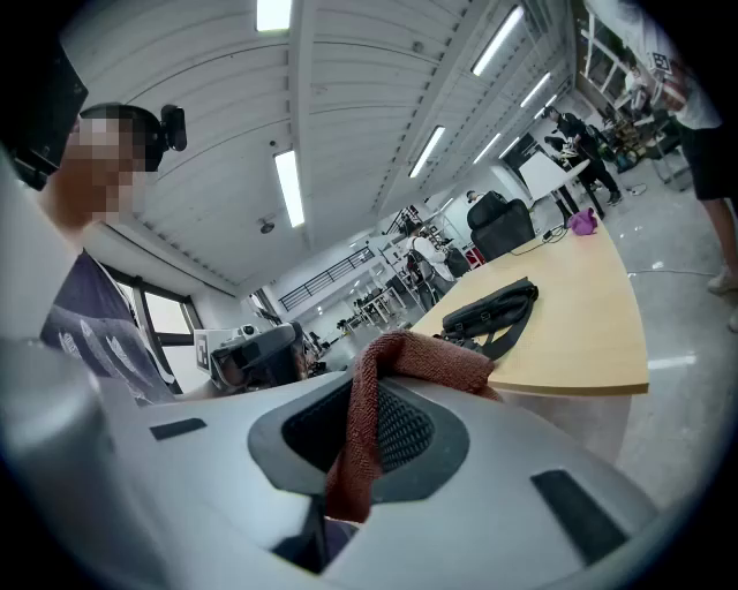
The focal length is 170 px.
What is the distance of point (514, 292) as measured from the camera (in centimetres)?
41.1

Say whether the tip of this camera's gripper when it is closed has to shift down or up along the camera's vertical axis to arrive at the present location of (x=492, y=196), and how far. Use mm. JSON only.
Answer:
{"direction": "up", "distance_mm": 662}

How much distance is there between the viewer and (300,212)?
2158mm

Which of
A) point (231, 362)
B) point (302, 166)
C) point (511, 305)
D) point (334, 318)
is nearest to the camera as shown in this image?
point (231, 362)

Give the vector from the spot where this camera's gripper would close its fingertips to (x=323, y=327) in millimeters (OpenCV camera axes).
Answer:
(-1107, 977, 4404)

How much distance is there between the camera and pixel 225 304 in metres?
2.518

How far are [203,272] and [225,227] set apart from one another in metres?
0.871

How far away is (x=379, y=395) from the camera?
89mm

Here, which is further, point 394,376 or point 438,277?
point 438,277

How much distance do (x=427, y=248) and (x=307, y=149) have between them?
1.776 m

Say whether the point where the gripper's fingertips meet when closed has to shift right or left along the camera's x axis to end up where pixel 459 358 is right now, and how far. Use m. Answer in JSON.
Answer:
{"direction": "right", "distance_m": 0.066}

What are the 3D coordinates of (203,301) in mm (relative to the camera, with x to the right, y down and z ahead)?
(-2385, 177, 2015)

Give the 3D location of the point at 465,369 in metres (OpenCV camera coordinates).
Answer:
(0.064, 0.051, 0.096)

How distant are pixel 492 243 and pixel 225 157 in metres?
2.492

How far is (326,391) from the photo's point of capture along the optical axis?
0.258ft

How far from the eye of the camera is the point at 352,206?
3443 millimetres

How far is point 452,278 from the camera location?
6.232 ft

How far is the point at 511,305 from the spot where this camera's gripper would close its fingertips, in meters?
0.522

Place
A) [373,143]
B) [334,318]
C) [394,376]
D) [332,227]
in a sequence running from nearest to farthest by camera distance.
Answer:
[394,376] < [373,143] < [332,227] < [334,318]

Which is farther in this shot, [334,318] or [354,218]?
[334,318]

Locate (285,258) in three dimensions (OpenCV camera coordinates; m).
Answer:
(-1.710, -0.660, 3.510)

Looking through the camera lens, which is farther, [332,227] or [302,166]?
[332,227]

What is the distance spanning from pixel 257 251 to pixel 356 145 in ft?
7.808

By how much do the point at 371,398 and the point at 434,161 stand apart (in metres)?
5.043

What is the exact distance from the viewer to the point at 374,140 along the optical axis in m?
2.150

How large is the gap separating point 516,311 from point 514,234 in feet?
2.816

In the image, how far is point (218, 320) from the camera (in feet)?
6.799
